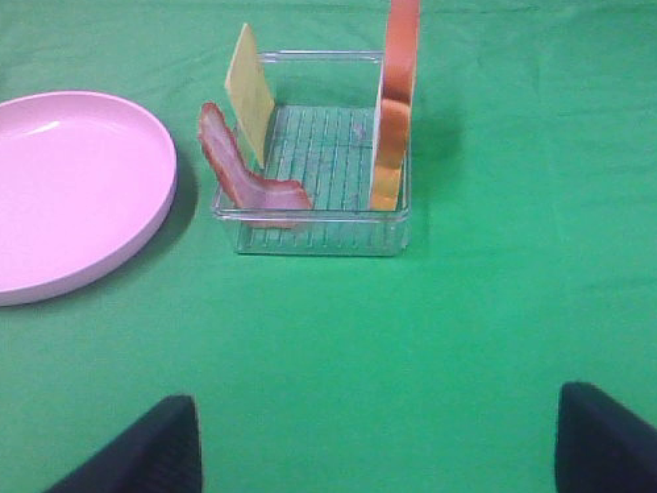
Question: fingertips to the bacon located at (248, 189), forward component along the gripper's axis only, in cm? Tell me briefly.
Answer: 37.7 centimetres in the pointing direction.

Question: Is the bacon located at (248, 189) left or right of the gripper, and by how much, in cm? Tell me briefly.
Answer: 8.2 centimetres to the left, more or less.

